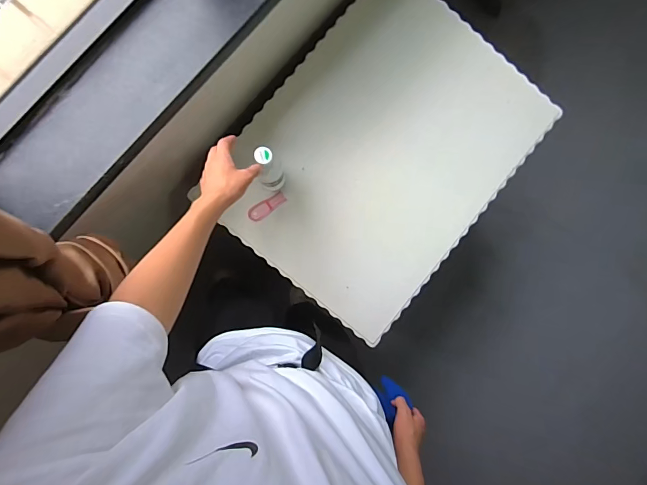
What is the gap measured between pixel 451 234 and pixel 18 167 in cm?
86.2

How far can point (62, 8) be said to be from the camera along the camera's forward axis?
64.1 centimetres

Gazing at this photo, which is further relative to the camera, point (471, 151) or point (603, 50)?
point (603, 50)

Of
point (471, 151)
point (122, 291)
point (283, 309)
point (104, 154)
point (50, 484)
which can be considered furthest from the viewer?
point (283, 309)

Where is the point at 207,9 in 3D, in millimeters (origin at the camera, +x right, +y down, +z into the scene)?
(-190, -382, 634)

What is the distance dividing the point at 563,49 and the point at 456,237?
115.3cm

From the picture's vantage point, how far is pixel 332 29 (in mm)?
934

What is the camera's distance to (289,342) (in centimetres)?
65.4

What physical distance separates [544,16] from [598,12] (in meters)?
0.176

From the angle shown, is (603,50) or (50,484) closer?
(50,484)

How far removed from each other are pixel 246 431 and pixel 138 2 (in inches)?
25.70

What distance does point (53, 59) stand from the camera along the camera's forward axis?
594 millimetres

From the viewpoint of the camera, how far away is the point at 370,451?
428 mm

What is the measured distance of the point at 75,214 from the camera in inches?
24.76

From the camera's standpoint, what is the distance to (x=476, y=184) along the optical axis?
0.924 meters

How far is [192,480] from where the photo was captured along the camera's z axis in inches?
10.52

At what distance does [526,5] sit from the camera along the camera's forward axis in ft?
4.877

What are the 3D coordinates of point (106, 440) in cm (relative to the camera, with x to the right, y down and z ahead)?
(-15.2, 14.0, 27.2)

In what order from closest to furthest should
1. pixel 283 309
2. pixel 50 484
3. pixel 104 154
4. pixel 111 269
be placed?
pixel 50 484 → pixel 111 269 → pixel 104 154 → pixel 283 309

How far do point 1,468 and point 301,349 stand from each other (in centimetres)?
44.4

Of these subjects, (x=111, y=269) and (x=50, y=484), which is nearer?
(x=50, y=484)

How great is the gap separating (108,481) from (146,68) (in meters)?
0.588

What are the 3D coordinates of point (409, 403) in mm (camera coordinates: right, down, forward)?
(181, 337, 795)
